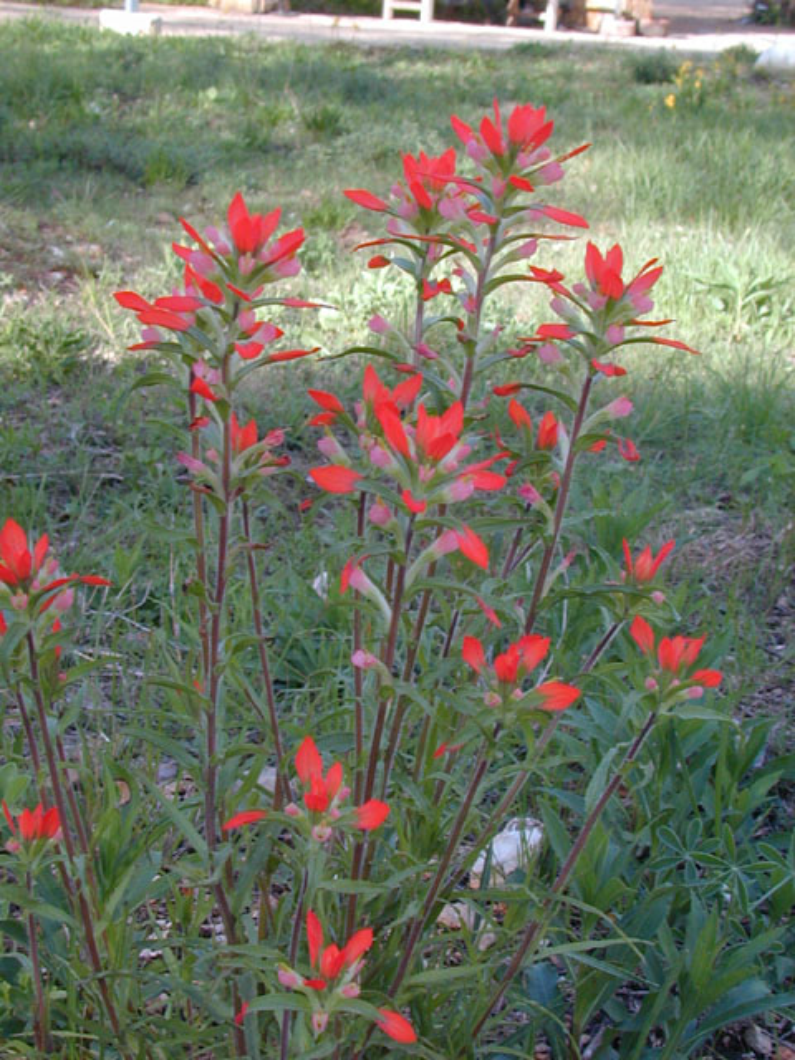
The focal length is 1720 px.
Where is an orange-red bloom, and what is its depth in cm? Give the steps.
Position in the image: (332, 794)
Opposite edges: (295, 756), (366, 830)
Size in the image = √((366 − 295)² + (830 − 756)²) = 103 px
Actual size ≈ 4.8 cm
Distance from the camera = focal length × actual size ÷ size in the image = 1720 × 4.8 ÷ 103 = 80.2 cm
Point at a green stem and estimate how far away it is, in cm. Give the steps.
Position in the image: (70, 845)
Opposite edges: (27, 636), (123, 1054)
Size in the image = √((123 − 27)² + (1054 − 636)²) = 429 px
Actual size ≈ 21.9 cm
Distance from the camera = focal length × actual size ÷ size in the image = 1720 × 21.9 ÷ 429 = 87.8 cm
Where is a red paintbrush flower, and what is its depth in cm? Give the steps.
Position in the image: (674, 660)
Opposite edges: (631, 625), (713, 688)
Size in the image = √((713 − 631)² + (688 − 625)²) = 103 px
Actual size ≈ 5.2 cm
Distance from the camera = focal length × actual size ÷ size in the image = 1720 × 5.2 ÷ 103 = 86.8 cm
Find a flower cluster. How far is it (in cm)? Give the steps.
Position in the image: (338, 981)
Opposite edges: (307, 944), (406, 1044)
Size in the image = √((406 − 307)² + (1044 − 944)²) = 141 px
Actual size ≈ 6.3 cm
Distance from the camera = focal length × actual size ÷ size in the image = 1720 × 6.3 ÷ 141 = 76.9 cm
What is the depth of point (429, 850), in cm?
98.9
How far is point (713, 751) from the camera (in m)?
1.236
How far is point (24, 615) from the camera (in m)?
0.792
